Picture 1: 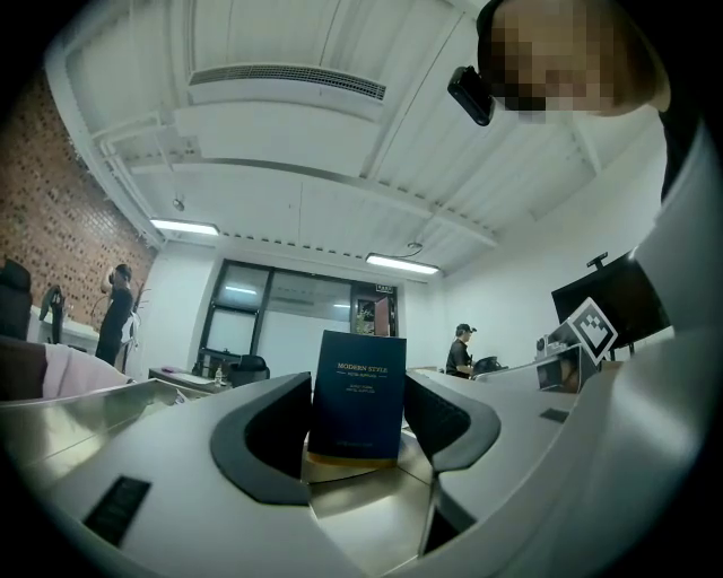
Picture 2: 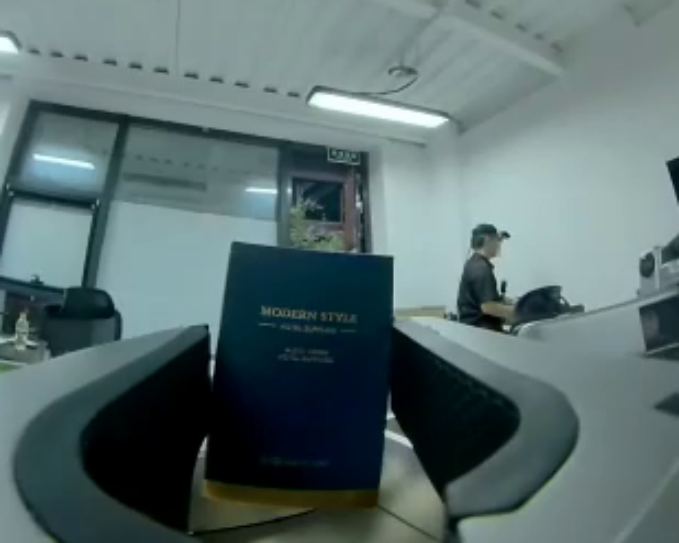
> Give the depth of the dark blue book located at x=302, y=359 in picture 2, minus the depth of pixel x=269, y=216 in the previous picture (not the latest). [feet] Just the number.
-7.3
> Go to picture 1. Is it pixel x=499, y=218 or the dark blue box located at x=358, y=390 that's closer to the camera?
dark blue box located at x=358, y=390
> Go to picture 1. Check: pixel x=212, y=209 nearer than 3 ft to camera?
no
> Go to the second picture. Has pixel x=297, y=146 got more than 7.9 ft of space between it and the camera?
yes
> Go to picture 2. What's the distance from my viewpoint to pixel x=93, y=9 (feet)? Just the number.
4.9
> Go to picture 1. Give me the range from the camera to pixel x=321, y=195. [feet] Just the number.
6.7
